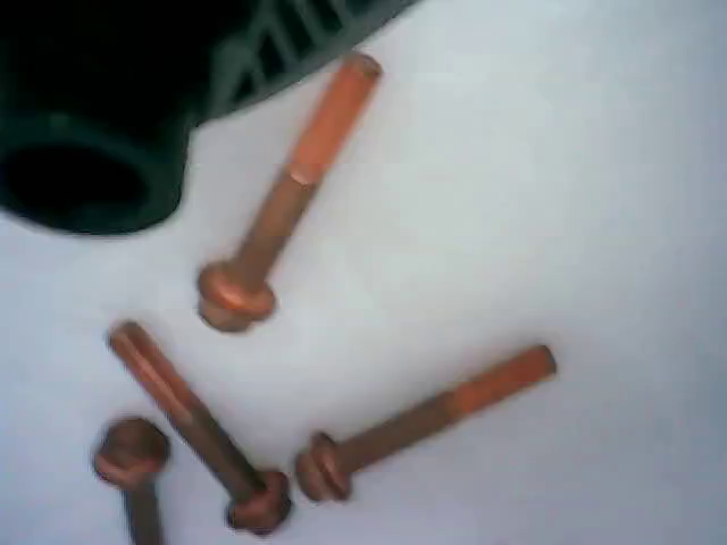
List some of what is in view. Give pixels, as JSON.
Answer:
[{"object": "black sleeve", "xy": [80, 172]}]

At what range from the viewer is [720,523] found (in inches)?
8.67
